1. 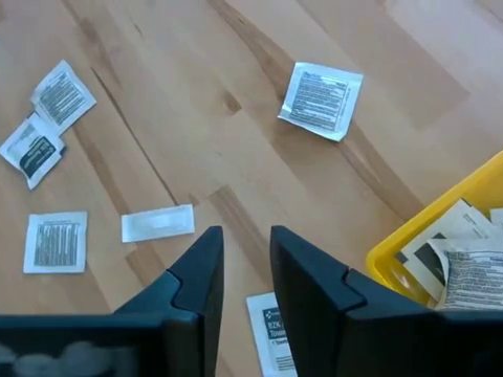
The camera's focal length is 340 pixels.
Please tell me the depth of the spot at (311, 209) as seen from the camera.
The spot at (311, 209) sits about 25.0 cm away.
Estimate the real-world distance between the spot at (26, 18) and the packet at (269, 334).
Just about 37.3 cm.
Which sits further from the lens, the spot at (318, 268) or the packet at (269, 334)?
The packet at (269, 334) is the farther one.
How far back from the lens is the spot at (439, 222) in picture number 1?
Close to 21.9 cm.
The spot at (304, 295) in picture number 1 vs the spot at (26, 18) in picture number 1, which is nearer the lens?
The nearer one is the spot at (304, 295) in picture number 1.
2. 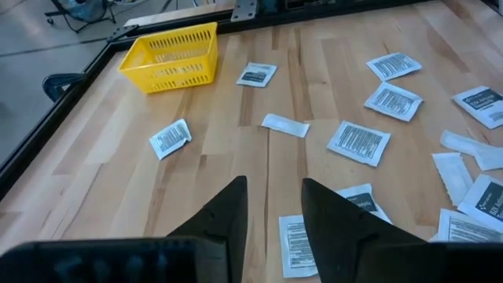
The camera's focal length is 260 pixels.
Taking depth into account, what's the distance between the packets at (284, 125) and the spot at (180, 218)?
16.6 cm
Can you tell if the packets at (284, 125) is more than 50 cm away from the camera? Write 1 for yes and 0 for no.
0
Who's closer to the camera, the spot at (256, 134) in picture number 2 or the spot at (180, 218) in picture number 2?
The spot at (180, 218) in picture number 2 is the nearer one.
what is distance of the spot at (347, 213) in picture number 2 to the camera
It's about 7.2 cm away.
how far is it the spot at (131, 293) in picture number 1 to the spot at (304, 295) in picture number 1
21.4 cm
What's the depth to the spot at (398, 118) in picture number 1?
It's 25.4 cm away.
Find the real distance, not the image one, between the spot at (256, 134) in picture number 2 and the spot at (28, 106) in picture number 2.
Just about 282.4 cm.
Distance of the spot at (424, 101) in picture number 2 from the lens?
Around 30.9 cm.
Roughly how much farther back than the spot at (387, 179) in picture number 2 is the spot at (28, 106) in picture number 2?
The spot at (28, 106) in picture number 2 sits 201.0 cm further back.
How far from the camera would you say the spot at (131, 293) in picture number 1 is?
It's about 25.7 cm away.
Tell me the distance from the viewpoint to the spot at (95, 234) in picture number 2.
Its depth is about 27.6 cm.
